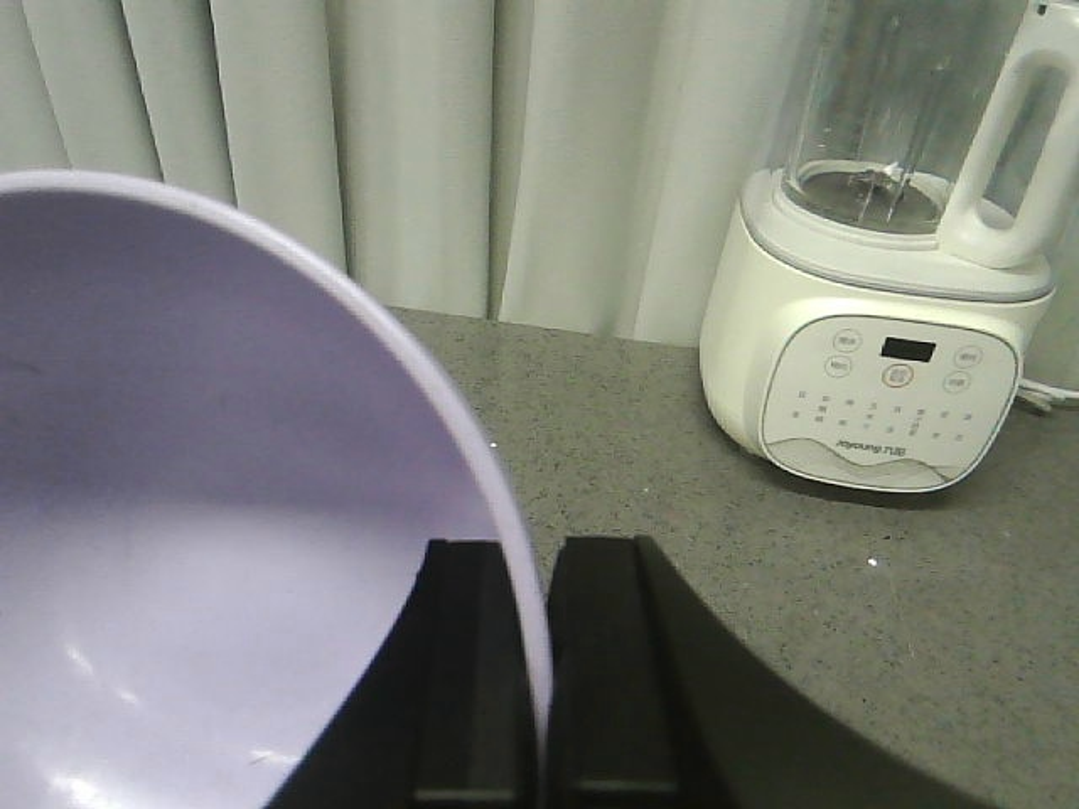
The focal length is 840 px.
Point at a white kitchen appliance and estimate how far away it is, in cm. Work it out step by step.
Position in the image: (882, 294)
Opposite edges: (745, 184), (1049, 269)
Apparent size = sqrt((1049 - 745)**2 + (269 - 184)**2) = 316 px
Real size ~ 20.6 cm
Distance from the camera = focal length * real size / apparent size = 840 * 20.6 / 316 = 54.8 cm
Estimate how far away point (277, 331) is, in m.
0.138
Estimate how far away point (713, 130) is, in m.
0.645
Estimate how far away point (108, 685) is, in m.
0.163
